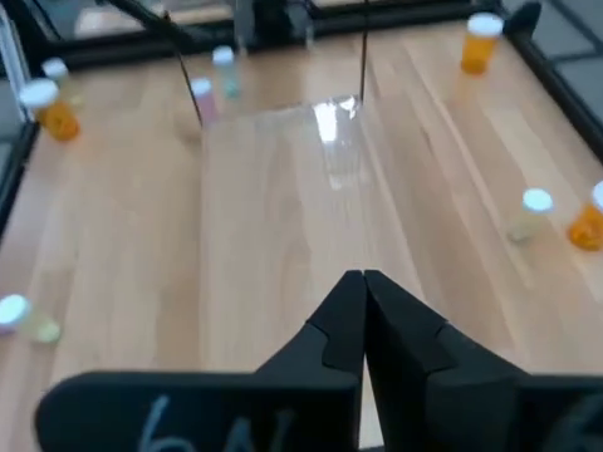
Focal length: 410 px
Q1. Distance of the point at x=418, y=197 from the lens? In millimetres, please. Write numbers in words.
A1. Four hundred sixty-eight millimetres

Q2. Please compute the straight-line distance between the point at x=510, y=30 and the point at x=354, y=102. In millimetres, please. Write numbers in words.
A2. Three hundred thirty-five millimetres

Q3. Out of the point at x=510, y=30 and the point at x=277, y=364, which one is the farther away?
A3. The point at x=510, y=30

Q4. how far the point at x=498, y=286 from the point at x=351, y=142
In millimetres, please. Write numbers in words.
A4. Two hundred nineteen millimetres

